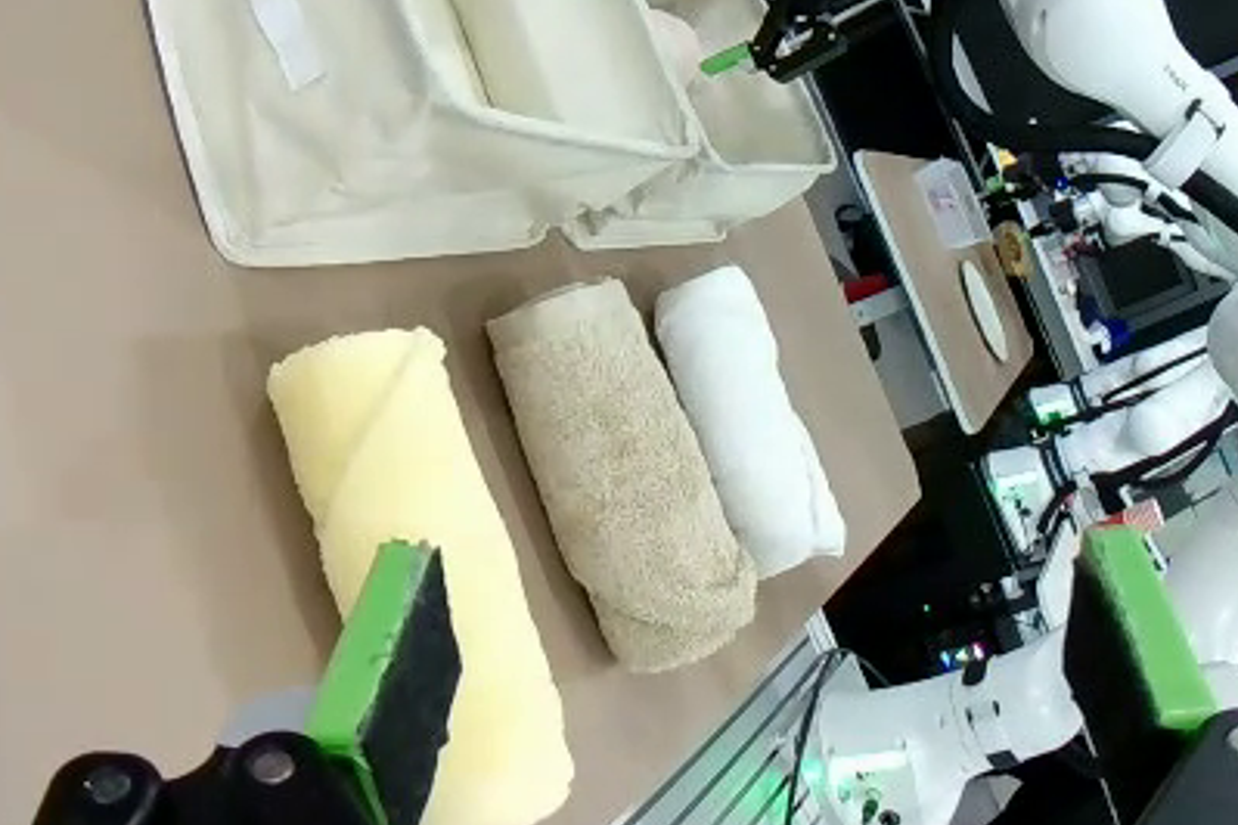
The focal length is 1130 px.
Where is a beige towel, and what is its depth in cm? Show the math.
Pixel: (659, 559)
Opposite edges: (540, 298), (700, 655)
Size in the image = √((700 − 540)² + (655 − 298)²) = 391 px
Physical size ≈ 20.4 cm
Distance from the camera = focal length × physical size ÷ size in the image = 1130 × 20.4 ÷ 391 = 59.0 cm
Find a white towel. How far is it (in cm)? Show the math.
Pixel: (712, 327)
Opposite edges: (694, 281), (800, 562)
Size in the image = √((800 − 694)² + (562 − 281)²) = 300 px
Physical size ≈ 20.9 cm
Distance from the camera = focal length × physical size ÷ size in the image = 1130 × 20.9 ÷ 300 = 78.7 cm
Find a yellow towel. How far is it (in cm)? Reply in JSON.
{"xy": [383, 457], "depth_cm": 41.7}
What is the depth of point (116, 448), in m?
0.368
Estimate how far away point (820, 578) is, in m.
0.889
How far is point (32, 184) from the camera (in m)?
0.374
